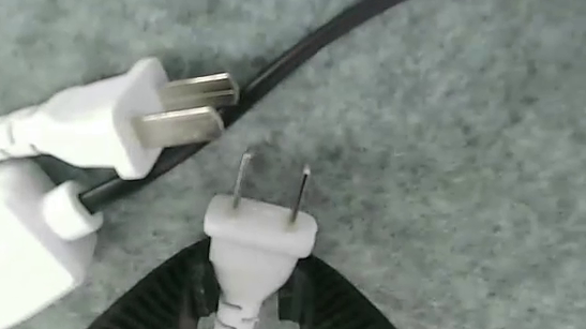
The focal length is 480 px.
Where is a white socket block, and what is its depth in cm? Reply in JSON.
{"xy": [0, 265], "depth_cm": 10.0}
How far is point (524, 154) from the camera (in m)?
0.106
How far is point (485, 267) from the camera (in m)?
0.120
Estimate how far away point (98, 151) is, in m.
0.093
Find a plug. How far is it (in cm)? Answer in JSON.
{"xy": [259, 238], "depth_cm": 10.2}
